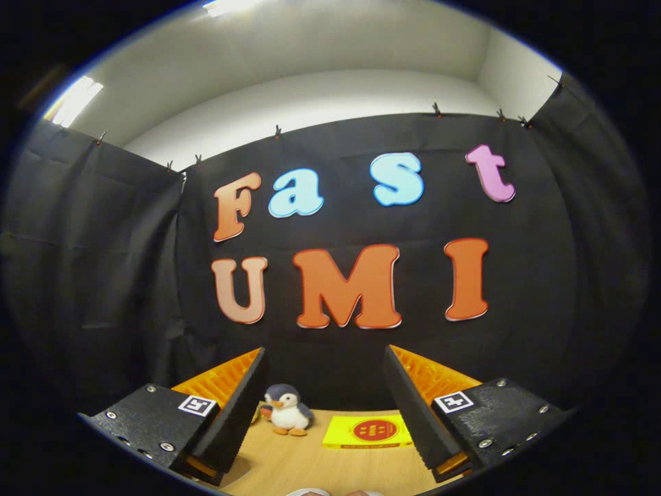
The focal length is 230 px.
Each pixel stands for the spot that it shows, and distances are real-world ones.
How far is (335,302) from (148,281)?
93.3 centimetres

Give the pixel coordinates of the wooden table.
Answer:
(304,461)

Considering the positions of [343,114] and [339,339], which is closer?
[339,339]

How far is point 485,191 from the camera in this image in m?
0.669

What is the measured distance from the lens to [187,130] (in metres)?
1.600

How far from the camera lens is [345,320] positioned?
0.718 meters

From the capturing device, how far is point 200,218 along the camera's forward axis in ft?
3.419

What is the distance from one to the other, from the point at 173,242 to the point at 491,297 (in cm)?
147.8

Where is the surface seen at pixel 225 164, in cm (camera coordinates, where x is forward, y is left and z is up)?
(106.7, 56.8, 52.7)

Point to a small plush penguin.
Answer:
[287,410]

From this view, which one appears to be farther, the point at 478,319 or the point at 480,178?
the point at 480,178

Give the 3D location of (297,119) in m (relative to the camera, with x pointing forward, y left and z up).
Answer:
(1.265, 0.209, 0.981)

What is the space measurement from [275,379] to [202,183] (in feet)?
3.956

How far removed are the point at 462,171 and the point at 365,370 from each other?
2.966 feet

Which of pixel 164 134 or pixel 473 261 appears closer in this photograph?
pixel 473 261

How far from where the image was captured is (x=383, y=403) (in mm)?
627

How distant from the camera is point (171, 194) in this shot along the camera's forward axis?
108.5 cm

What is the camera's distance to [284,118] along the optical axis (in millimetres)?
1293

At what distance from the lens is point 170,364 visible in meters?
0.787
